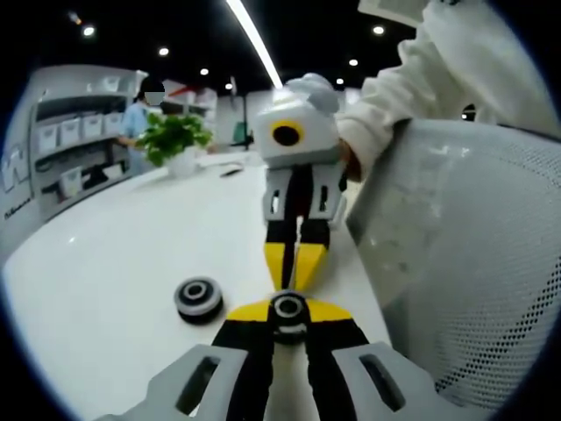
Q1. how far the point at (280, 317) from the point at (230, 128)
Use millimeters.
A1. 5230

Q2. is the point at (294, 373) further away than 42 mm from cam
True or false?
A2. True.

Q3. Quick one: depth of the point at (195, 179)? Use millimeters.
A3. 645

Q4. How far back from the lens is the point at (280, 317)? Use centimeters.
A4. 11

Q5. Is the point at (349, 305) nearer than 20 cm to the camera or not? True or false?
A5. True.

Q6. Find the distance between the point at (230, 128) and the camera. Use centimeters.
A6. 451

